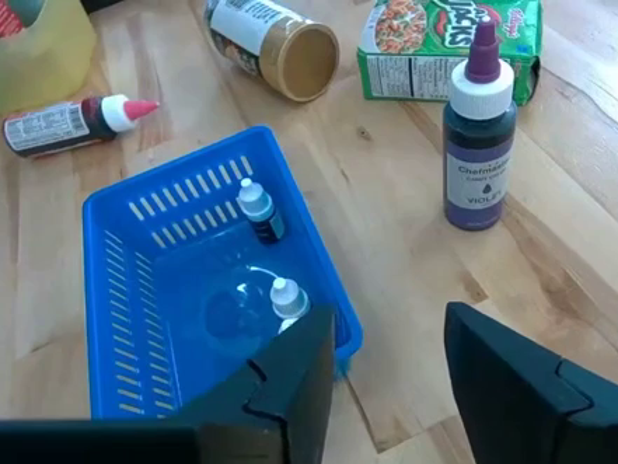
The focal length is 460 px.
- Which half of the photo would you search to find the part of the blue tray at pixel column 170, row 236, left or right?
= left
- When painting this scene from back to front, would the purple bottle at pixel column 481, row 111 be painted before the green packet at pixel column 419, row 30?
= no
